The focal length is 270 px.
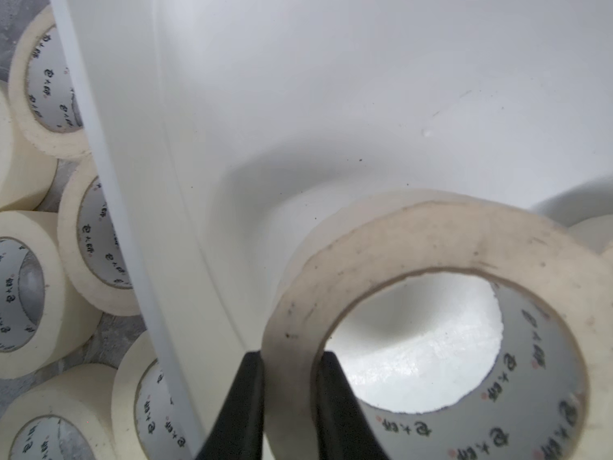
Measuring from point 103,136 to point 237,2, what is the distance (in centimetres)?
15.3

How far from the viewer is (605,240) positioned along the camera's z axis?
13.8 centimetres

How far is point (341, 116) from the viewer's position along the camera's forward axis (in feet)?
0.621

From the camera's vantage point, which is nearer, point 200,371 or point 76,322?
point 200,371

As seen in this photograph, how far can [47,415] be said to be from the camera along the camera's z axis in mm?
188

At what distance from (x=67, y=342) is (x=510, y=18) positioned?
370 millimetres

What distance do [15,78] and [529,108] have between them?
0.364 m

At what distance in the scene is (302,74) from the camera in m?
0.193

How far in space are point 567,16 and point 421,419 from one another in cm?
23.0

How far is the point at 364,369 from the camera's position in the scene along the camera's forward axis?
0.624 ft

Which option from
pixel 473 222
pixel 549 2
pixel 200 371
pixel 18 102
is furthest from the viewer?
pixel 18 102

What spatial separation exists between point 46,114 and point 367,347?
0.957ft

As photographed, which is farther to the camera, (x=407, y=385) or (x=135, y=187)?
(x=407, y=385)

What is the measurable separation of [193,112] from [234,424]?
0.198 m

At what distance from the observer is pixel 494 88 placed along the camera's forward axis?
0.575ft

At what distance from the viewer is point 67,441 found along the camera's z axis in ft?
0.746

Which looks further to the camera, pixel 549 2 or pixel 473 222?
pixel 549 2

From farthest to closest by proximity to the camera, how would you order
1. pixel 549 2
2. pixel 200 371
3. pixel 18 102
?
pixel 18 102, pixel 549 2, pixel 200 371

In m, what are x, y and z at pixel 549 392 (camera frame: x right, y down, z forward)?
(0.075, 0.047, 0.092)

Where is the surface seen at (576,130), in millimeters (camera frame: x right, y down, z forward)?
(160, -56, 169)

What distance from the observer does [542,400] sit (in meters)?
0.094

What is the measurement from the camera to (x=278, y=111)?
0.643 feet

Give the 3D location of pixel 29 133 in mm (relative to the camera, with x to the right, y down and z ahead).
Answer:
(-210, -68, 190)
